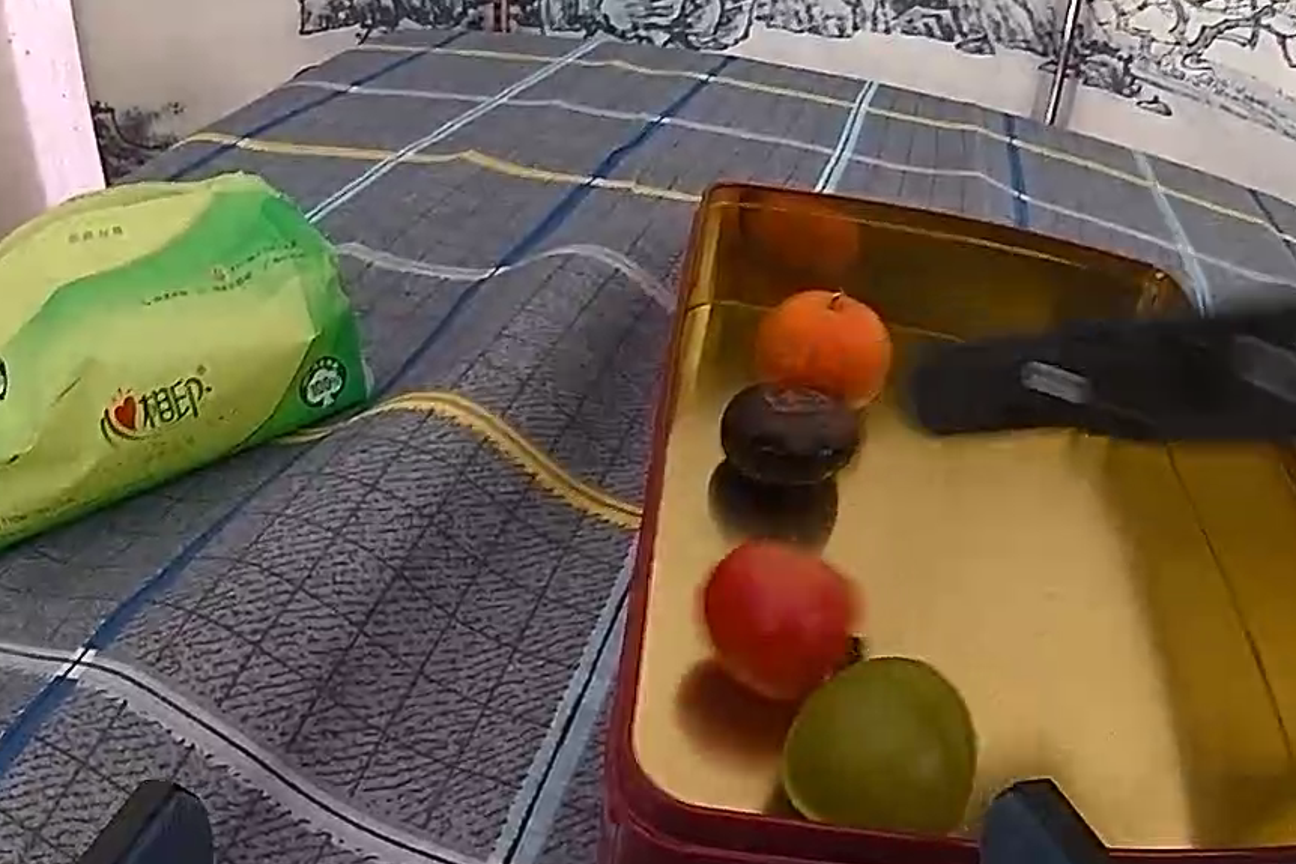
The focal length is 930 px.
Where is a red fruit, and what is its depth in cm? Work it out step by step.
Position in the image: (779, 618)
Edge pixels: (735, 681), (818, 556)
Size in the image = sqrt((818 - 735)^2 + (681 - 556)^2) = 150 px
Actual size ≈ 3.3 cm
Distance from the camera = focal length * actual size / size in the image = 930 * 3.3 / 150 = 20.5 cm
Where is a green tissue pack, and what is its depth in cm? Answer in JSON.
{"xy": [133, 359], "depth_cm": 21.7}
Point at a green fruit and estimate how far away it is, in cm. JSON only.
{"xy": [880, 746], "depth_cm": 15.7}
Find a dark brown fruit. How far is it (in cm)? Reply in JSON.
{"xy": [790, 435], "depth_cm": 23.7}
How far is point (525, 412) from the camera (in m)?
0.250
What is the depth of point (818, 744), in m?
0.164
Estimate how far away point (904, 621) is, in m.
0.223
